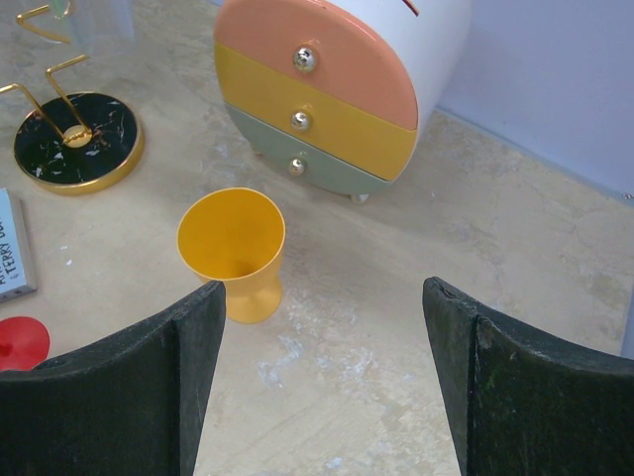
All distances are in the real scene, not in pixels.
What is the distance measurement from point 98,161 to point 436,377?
1.604ft

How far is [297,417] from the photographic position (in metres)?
0.409

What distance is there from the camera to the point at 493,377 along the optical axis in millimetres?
86

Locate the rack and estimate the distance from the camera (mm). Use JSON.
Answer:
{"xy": [77, 139], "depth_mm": 499}

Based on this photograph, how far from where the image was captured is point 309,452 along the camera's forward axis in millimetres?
396

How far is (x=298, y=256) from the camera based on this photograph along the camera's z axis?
0.483m

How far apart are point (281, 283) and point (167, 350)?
372mm

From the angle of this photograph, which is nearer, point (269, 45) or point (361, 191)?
point (269, 45)

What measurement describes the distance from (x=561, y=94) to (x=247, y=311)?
49.9cm

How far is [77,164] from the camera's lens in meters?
0.486

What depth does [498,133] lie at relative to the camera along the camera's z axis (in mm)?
602

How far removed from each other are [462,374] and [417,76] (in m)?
0.284

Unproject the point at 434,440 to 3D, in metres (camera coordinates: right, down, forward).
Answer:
(0.118, 0.210, 0.410)

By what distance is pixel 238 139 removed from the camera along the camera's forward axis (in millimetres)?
547

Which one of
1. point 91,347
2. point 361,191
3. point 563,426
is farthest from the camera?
point 361,191

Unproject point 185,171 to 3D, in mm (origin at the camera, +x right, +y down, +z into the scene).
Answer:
(-185, -96, 519)

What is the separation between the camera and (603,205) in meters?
0.557

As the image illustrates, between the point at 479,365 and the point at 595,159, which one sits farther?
the point at 595,159
